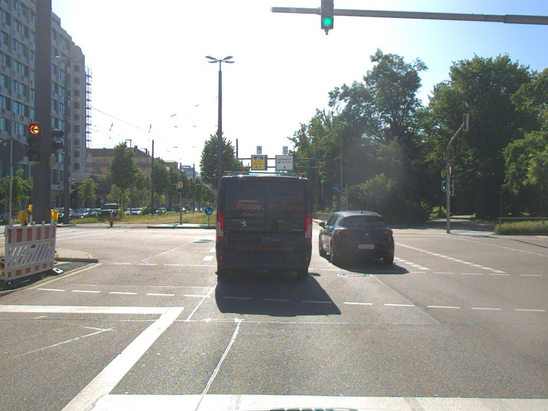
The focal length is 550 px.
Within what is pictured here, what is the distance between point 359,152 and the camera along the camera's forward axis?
54.4m

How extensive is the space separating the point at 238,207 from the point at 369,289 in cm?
305

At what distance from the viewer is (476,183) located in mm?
68239

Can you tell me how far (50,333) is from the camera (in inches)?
268

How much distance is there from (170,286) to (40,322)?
3.40 m

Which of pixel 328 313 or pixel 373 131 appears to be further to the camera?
pixel 373 131

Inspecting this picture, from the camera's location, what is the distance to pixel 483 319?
26.4 ft

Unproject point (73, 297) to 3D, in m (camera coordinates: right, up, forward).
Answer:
(-3.41, -1.48, 9.46)

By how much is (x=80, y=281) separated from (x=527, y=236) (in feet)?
76.3

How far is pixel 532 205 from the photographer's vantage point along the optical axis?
7664cm

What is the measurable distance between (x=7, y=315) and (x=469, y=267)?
11207mm

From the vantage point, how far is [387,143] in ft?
194

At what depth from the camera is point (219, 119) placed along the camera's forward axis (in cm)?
4286

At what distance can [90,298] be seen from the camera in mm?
9417

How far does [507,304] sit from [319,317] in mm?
3470

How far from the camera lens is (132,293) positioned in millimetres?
9950

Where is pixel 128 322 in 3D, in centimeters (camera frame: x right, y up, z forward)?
(-196, -151, 753)

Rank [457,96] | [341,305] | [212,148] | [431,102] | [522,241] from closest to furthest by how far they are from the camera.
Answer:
[341,305] < [522,241] < [212,148] < [457,96] < [431,102]

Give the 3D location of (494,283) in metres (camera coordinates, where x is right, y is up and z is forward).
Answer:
(4.71, -1.59, 11.71)

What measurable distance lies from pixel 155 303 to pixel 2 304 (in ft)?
7.71

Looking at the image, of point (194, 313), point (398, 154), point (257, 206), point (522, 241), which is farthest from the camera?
point (398, 154)

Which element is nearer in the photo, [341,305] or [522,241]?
[341,305]

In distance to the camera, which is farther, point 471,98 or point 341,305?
point 471,98
